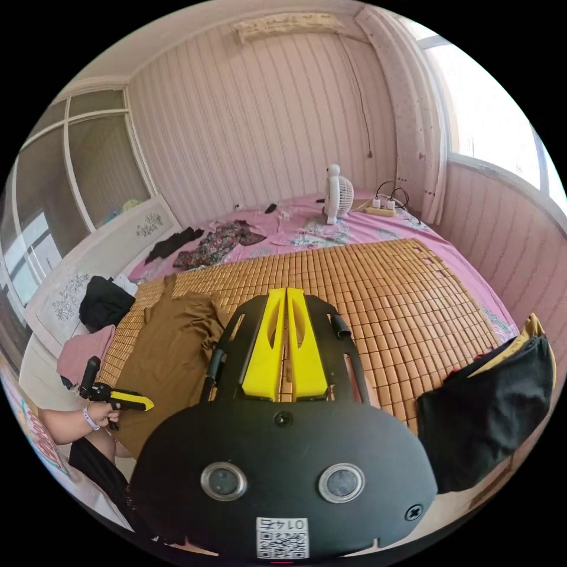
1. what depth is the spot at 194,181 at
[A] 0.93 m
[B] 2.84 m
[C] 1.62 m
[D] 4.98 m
[C] 1.62 m
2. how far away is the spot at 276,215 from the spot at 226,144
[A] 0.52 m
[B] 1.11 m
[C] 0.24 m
[B] 1.11 m
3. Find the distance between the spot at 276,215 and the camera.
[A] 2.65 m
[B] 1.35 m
[B] 1.35 m
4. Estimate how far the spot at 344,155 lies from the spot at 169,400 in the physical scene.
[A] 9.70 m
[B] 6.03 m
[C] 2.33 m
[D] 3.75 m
[C] 2.33 m
